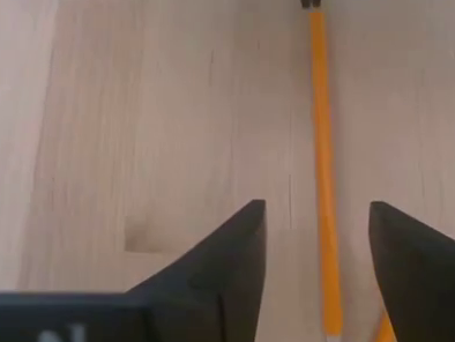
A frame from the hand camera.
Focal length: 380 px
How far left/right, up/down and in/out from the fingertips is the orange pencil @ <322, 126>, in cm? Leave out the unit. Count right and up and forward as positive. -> 1, 1, 8
